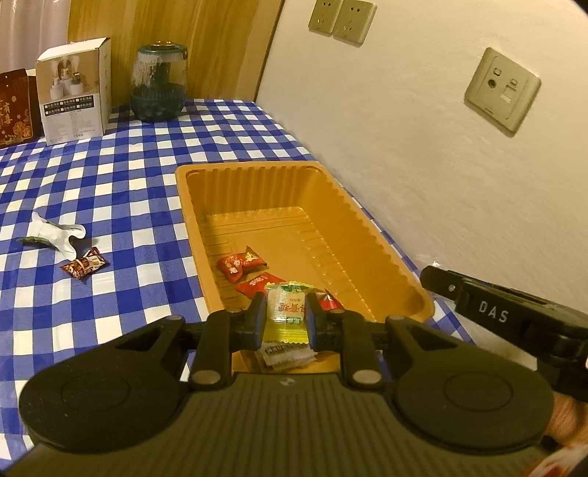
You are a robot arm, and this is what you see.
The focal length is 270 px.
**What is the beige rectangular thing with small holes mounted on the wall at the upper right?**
An electrical outlet

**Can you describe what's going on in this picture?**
A black gripper is holding a small yellowish packet over an open plastic bin with several wrapped items in it. The bin sits on a checked tablecloth, with a few more small packets to the left and a box and a jar at the back. A pale wall with an outlet runs along the right side.

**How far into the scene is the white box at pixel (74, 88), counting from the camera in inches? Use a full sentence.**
The estimated depth of the white box at pixel (74, 88) from the camera is 12.9 inches.

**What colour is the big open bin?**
Yellow-orange

